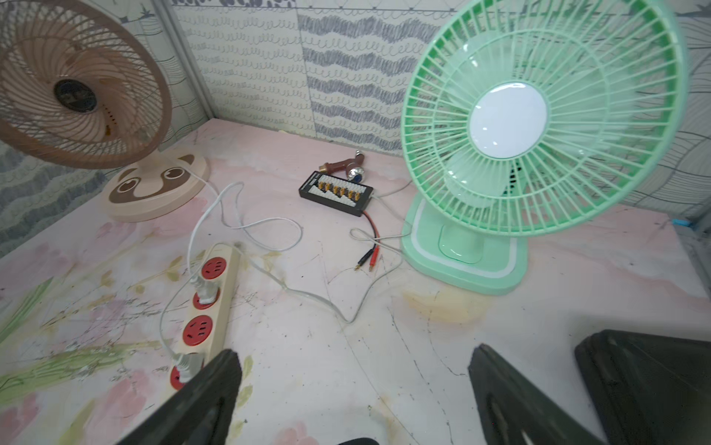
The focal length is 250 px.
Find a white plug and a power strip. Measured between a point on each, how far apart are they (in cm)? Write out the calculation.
White plug: pixel (206, 288), depth ~ 33.8 cm
Power strip: pixel (203, 329), depth ~ 32.6 cm
Gap in the image plane ~ 4.8 cm
Depth gap = 33.8 - 32.6 = 1.2 cm
Total distance = sqrt(gap in the image plane**2 + depth gap**2) = sqrt(4.8**2 + 1.2**2) = 4.9 cm
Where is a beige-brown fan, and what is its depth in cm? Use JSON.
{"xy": [85, 95], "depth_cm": 38.4}
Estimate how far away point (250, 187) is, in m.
0.559
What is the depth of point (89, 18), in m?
0.354
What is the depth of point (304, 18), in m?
0.523
